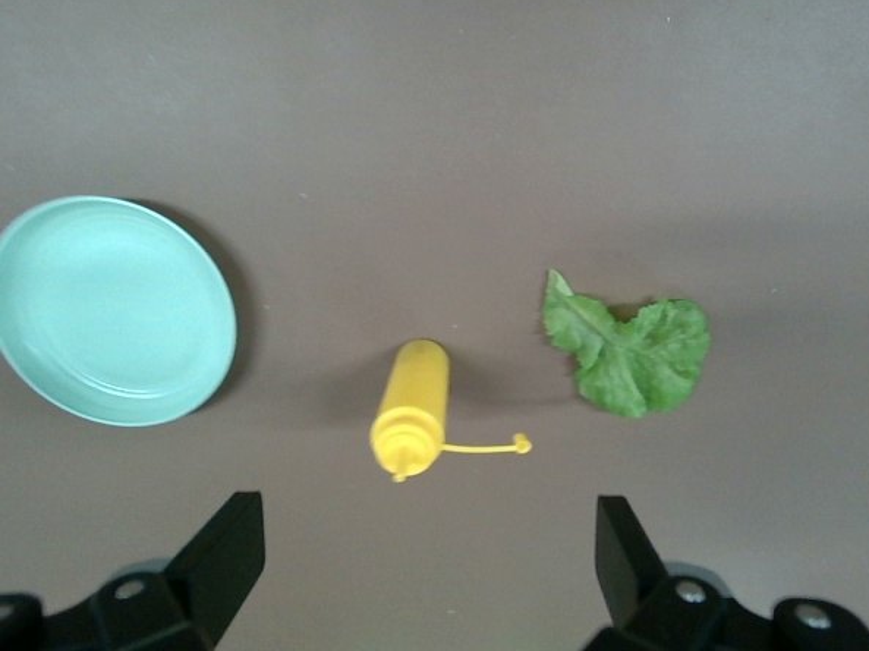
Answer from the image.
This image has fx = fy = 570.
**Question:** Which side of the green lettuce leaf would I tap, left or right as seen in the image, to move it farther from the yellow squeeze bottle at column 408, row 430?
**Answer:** left

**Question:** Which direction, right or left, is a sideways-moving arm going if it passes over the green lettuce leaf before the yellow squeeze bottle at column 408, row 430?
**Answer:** left

